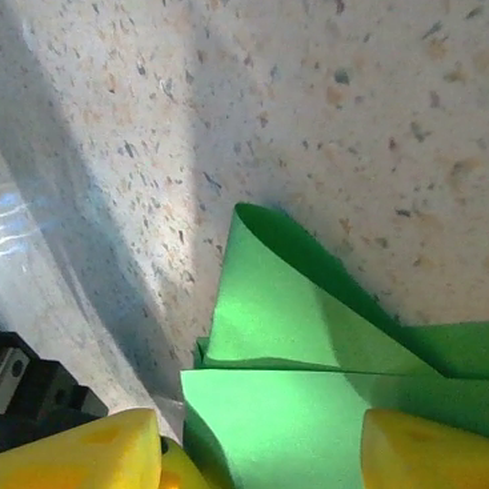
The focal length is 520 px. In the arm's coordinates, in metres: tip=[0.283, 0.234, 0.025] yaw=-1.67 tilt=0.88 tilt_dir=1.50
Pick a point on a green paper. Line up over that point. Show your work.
Green paper: at (283, 429)
Going straight down, the gripper lands at: (328, 390)
Offset right in the picture ≈ -0.013 m
Offset up in the picture ≈ -0.022 m
Picture right, in the arm's axes = (cos(yaw), sin(yaw)) = (cos(-1.67), sin(-1.67)) = (-0.099, -0.995)
Picture up, in the arm's axes = (-sin(yaw), cos(yaw)) = (0.995, -0.099)
Move = offset right × picture right + offset up × picture up = -0.013 × (-0.099, -0.995) + (-0.022) × (0.995, -0.099) = (-0.021, 0.015) m
Target = tip + move = (0.283, 0.234) + (-0.021, 0.015) = (0.262, 0.249) m
Length of the move = √((-0.021)² + 0.015²) = 0.026 m
Lined up before moving (within 0.02 m)? 0.026 ≥ 0.02, so no
